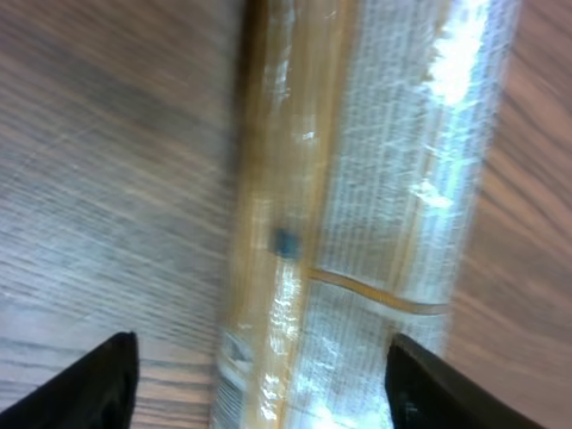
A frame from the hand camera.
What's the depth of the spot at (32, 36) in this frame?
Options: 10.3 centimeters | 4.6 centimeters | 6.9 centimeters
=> 10.3 centimeters
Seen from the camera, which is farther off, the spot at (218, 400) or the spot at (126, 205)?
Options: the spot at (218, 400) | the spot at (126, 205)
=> the spot at (218, 400)
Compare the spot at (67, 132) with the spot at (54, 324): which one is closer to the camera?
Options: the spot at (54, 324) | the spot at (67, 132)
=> the spot at (67, 132)
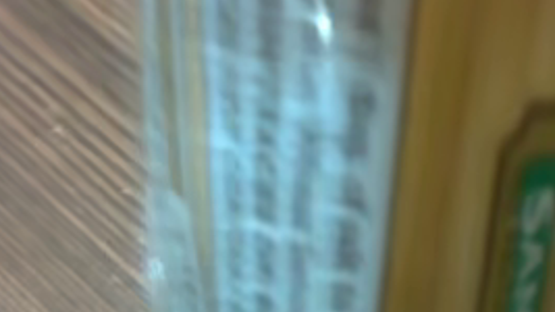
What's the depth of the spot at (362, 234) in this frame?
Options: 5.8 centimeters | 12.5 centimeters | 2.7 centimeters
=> 5.8 centimeters
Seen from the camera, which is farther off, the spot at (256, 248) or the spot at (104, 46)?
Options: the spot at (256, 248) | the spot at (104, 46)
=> the spot at (104, 46)
